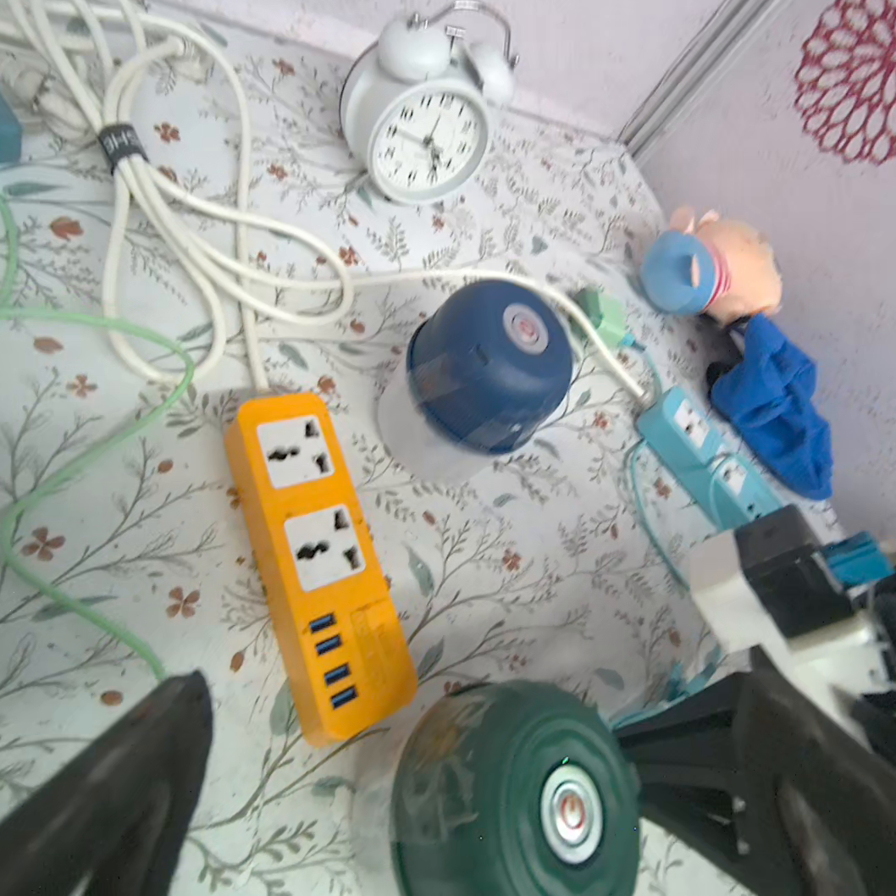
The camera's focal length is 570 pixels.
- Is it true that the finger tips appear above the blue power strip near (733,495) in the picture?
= no
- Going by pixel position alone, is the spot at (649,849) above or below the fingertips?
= below
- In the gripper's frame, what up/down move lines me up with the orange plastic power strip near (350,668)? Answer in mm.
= 134 down
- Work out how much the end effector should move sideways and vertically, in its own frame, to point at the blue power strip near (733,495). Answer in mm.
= 205 to the right, 204 down
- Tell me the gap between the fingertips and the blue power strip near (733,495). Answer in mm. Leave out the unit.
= 430
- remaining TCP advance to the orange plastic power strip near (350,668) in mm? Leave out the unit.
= 111
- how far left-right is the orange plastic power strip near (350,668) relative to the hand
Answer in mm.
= 62 to the left
